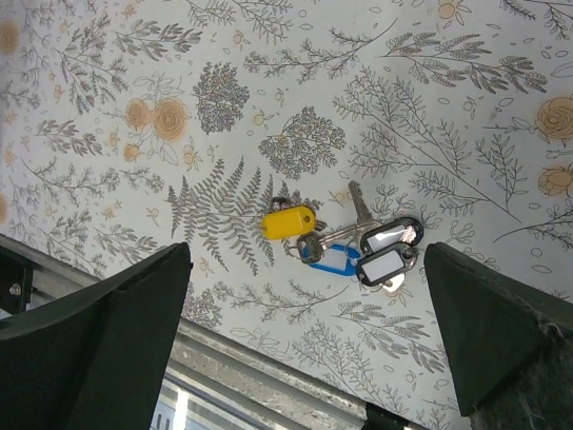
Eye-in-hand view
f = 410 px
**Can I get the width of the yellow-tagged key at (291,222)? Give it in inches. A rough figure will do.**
1 in

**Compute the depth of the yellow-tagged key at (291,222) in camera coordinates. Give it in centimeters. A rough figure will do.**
33 cm

